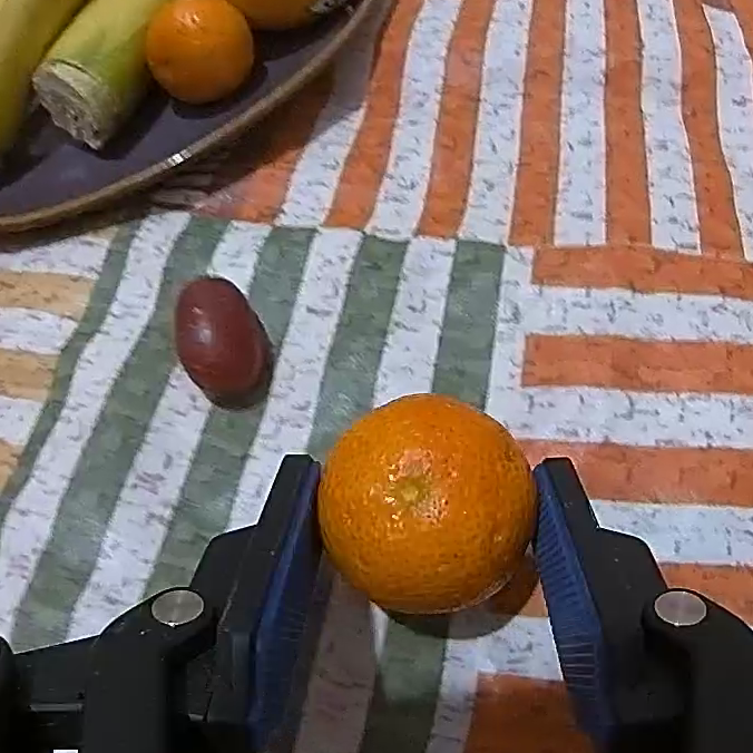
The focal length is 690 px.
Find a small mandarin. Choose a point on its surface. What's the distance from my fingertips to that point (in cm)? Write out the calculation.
Where the fingertips would meet: at (428, 500), depth ≈ 12.9 cm
Small mandarin: at (424, 498), depth ≈ 10.4 cm
Forward = object depth − fingertip depth = 10.4 − 12.9 = -2.5 cm
Right of the fingertips ≈ -0.1 cm
Down from the fingertips ≈ -0.8 cm
Straight-line distance = √(forward² + right² + down²) = √((-2.5)² + (-0.1)² + (-0.8)²) = 2.6 cm
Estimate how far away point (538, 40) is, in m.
0.202
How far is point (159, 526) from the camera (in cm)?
13.2
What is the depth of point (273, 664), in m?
0.072
